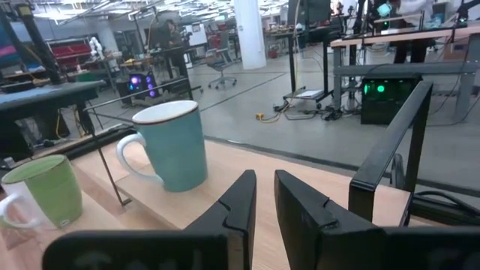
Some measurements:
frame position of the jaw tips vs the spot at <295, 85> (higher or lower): Lower.
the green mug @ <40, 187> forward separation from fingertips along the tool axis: 0.21 m.
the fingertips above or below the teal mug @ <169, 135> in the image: Below.
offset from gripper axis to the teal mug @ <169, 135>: Left by 0.11 m; down by 0.06 m.
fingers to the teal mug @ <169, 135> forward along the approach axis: 0.22 m.
